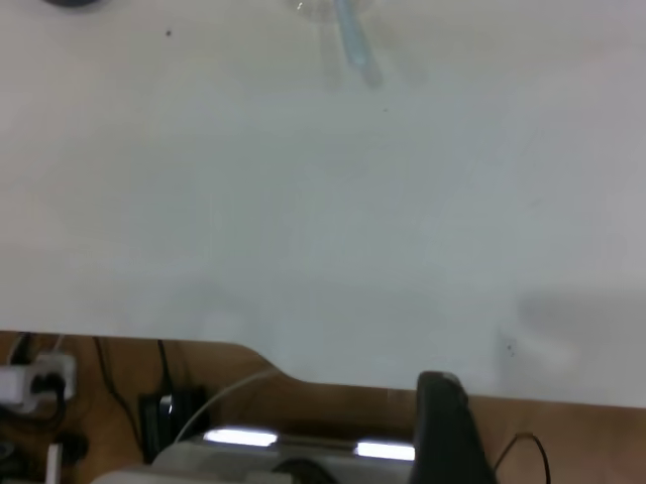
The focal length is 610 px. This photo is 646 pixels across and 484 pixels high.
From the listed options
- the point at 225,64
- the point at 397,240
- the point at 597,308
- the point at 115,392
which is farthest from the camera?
the point at 115,392

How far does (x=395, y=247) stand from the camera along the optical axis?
43.9cm

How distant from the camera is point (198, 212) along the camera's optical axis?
1.578 ft

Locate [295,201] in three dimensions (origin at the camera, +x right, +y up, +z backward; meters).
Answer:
(-0.017, 0.035, -0.461)

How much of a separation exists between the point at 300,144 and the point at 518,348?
0.699 feet

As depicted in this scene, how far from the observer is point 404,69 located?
44.7 cm

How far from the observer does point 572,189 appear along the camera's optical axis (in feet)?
1.35

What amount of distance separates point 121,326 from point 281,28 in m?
0.26

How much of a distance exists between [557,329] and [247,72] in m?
0.29

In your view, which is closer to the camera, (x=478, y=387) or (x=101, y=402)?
(x=478, y=387)

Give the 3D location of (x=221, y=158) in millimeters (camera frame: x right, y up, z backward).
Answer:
(-75, 70, -479)

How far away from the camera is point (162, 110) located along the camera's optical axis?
1.627 ft

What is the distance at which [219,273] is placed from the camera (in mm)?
472

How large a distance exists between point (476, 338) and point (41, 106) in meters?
0.40

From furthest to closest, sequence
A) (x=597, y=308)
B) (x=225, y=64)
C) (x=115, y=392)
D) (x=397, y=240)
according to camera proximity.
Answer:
(x=115, y=392), (x=225, y=64), (x=397, y=240), (x=597, y=308)

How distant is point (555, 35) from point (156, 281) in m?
0.34

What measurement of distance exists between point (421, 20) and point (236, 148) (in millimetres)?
166

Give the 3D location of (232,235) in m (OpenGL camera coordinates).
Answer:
(-0.066, 0.010, -0.472)

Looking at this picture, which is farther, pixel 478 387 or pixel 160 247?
pixel 160 247

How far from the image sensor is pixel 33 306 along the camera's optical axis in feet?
1.68

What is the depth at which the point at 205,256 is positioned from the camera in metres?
0.48

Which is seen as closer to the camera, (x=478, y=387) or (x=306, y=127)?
(x=478, y=387)

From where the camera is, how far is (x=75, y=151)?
1.686ft
